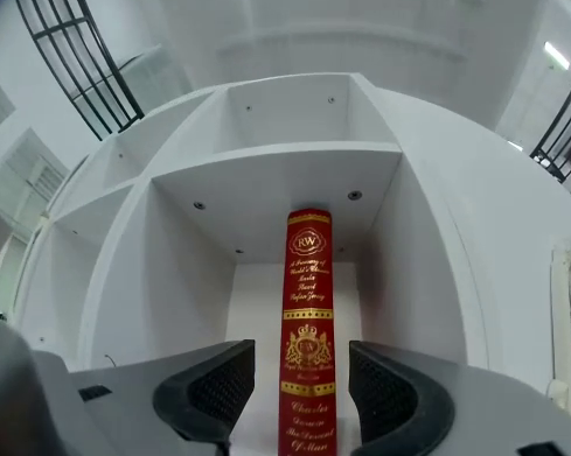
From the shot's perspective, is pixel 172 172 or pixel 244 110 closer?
pixel 172 172

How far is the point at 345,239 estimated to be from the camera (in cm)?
24.9

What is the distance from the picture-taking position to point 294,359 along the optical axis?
11.4 cm

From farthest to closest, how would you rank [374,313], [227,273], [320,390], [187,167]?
[227,273]
[374,313]
[187,167]
[320,390]

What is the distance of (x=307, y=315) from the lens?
5.10 inches

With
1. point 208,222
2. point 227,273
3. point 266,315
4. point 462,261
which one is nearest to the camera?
point 462,261

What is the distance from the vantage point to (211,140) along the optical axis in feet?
0.96

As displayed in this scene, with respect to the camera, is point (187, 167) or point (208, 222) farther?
point (208, 222)

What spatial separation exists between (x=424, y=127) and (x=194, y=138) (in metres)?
0.78

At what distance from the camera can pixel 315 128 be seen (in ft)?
1.30

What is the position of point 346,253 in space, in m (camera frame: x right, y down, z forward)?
(0.103, 0.043, 0.286)

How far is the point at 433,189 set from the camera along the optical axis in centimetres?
10.0

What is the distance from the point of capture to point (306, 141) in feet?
1.40

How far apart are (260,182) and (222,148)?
21.6cm

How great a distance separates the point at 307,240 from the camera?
0.554ft

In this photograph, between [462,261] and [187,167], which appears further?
[187,167]

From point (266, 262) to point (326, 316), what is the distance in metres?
0.22

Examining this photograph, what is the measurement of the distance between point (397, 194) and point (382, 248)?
7.0cm

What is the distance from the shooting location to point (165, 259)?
190mm

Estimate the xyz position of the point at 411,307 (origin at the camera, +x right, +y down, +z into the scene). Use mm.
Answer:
(99, 61, 109)

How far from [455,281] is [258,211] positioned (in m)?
0.20

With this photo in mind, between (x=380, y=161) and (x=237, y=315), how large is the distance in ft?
1.07

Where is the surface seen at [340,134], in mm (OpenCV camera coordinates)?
(128, -231, 398)
